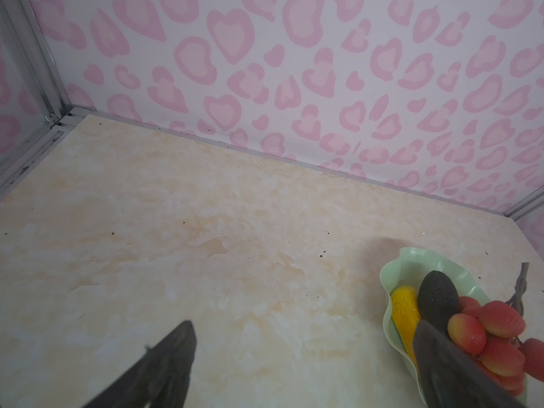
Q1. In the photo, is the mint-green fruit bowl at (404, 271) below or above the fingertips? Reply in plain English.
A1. In the photo, the mint-green fruit bowl at (404, 271) is above the fingertips.

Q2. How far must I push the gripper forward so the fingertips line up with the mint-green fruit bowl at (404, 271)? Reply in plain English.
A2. Projected onto the approach axis, the distance from the fingertips to the mint-green fruit bowl comes to 22.4 centimetres.

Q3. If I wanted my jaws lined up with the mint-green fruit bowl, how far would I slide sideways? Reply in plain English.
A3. To be in line with the mint-green fruit bowl, the fingertips should slide 17.0 centimetres to the right.

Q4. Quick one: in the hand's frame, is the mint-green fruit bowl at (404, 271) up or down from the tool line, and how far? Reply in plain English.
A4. In the gripper frame, the vertical correction needed to align with the mint-green fruit bowl at (404, 271) is 17.2 centimetres down.

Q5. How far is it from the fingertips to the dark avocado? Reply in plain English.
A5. The gap between the jaw tips and the dark avocado is about 30.1 centimetres.

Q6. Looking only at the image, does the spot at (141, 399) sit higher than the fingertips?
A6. No.

